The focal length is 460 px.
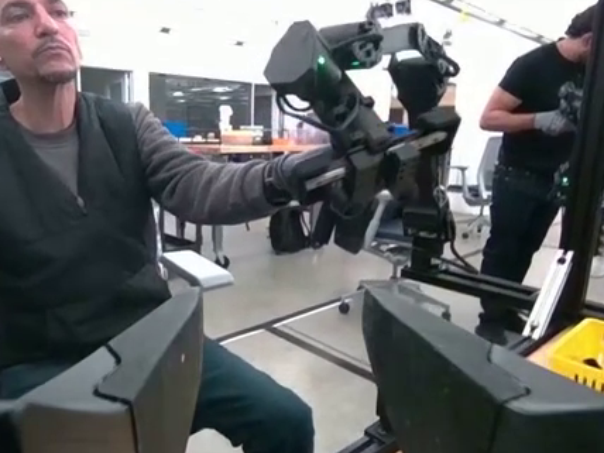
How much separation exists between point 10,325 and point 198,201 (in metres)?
0.356

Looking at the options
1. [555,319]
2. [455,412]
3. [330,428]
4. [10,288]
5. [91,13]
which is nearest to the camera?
[455,412]

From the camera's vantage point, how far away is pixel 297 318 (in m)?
2.921

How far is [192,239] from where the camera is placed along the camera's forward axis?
3721mm

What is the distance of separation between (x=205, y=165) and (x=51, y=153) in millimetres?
236

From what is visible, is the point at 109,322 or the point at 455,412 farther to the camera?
the point at 109,322

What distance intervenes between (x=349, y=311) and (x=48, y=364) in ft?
8.424

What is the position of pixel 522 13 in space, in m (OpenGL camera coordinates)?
(2.199, 2.147, -4.905)

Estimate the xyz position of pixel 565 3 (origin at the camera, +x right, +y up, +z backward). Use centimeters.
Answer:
(257.8, 220.8, -487.4)

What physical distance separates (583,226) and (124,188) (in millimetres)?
701

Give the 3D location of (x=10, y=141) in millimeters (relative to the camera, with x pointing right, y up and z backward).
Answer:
(-430, 125, -627)

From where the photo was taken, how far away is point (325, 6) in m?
5.406

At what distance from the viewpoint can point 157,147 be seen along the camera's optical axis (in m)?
0.742

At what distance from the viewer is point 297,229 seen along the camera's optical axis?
12.764 feet

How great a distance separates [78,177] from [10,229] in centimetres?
12.5

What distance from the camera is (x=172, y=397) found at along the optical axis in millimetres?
75

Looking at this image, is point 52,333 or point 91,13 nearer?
point 52,333

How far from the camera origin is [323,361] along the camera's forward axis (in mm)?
2353

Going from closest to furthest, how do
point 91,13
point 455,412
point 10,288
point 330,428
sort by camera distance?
point 455,412, point 10,288, point 330,428, point 91,13

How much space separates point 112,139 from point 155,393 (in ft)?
2.403

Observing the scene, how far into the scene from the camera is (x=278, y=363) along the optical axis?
230.9 centimetres

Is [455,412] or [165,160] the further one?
[165,160]

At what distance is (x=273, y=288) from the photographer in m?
3.407
